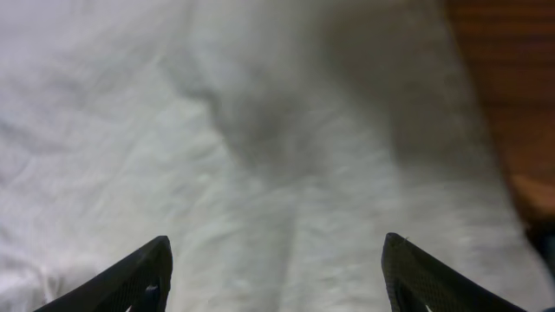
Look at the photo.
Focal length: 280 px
| depth to the spot at pixel (63, 284) | 22 centimeters |
| farthest of the spot at pixel (242, 268) and the spot at pixel (129, 289) | the spot at pixel (242, 268) |
| depth to the spot at pixel (388, 35) | 13 centimeters |
| greater camera distance (the spot at pixel (242, 288), the spot at pixel (159, 17)) | the spot at pixel (242, 288) |
